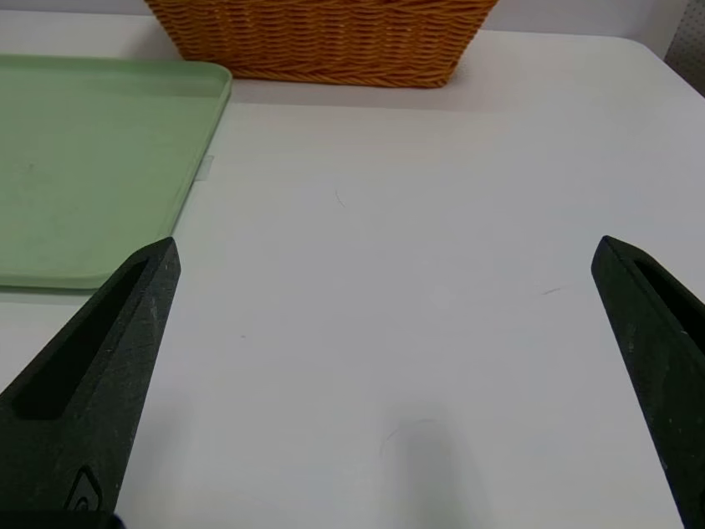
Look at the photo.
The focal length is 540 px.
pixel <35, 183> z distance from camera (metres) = 0.320
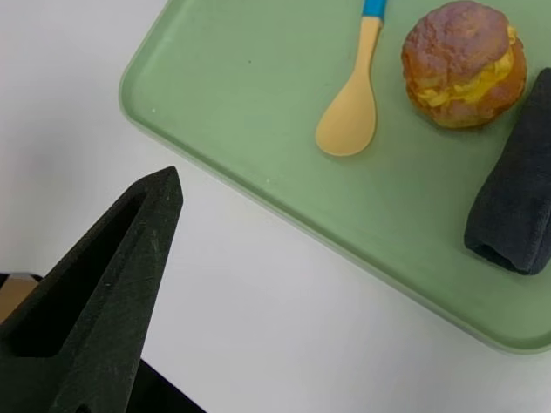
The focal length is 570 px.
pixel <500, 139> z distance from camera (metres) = 0.352
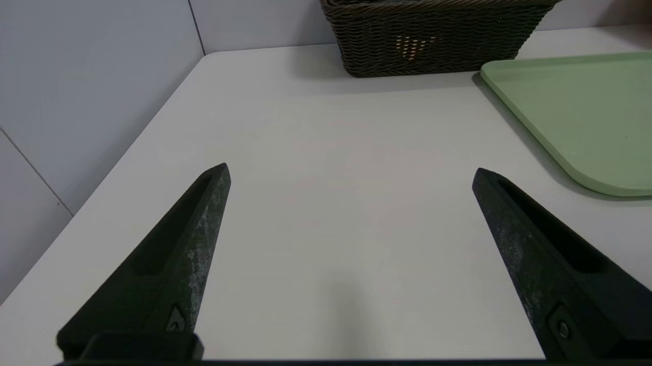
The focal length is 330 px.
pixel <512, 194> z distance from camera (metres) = 0.104
